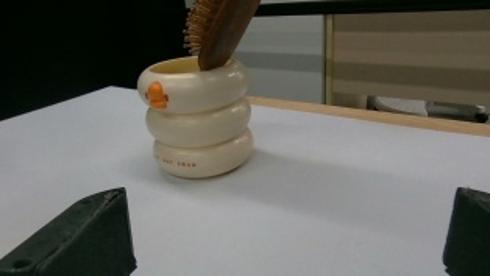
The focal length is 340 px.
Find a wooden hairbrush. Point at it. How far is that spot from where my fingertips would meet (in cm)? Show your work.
Where the fingertips would meet: pixel (283, 198), depth ≈ 11.2 cm
Wooden hairbrush: pixel (222, 11), depth ≈ 25.2 cm
Ahead = object depth - fingertip depth = 25.2 - 11.2 = 14.0 cm
Right of the fingertips ≈ -3.4 cm
Down from the fingertips ≈ -13.1 cm
Straight-line distance = √(ahead² + right² + down²) = √(14.0² + (-3.4)² + (-13.1)²) = 19.5 cm
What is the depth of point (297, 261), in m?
0.22
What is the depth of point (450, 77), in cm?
125.7
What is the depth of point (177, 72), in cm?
34.1
